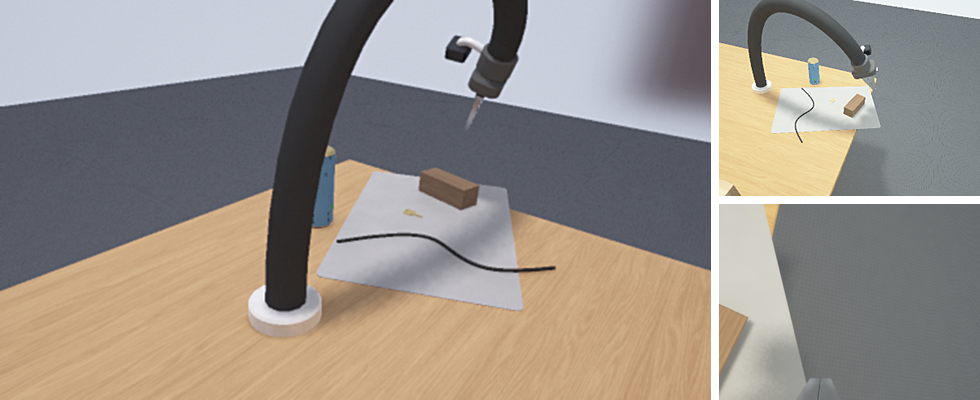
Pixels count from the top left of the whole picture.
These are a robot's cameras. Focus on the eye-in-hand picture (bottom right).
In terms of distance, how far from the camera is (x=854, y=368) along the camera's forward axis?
111.5 cm

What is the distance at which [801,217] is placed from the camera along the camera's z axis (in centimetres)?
110.7

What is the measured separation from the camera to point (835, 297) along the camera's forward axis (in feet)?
3.68

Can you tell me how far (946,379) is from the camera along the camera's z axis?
1320 mm

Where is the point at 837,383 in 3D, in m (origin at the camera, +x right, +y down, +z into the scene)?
(-0.046, 0.323, 1.074)

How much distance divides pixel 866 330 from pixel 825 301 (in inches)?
8.51

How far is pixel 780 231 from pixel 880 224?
478mm

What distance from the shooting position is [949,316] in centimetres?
138.5

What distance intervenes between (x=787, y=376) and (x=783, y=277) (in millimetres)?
816

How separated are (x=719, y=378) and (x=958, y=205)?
160.2 centimetres

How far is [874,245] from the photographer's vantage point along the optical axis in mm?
1246

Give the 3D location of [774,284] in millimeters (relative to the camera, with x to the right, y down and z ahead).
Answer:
(-75, -17, 269)

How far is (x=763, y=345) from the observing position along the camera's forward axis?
0.840 ft

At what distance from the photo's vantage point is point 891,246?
50.69 inches

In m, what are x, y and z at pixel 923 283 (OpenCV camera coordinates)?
(0.359, -0.088, 1.343)

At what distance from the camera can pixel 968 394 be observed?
4.489ft
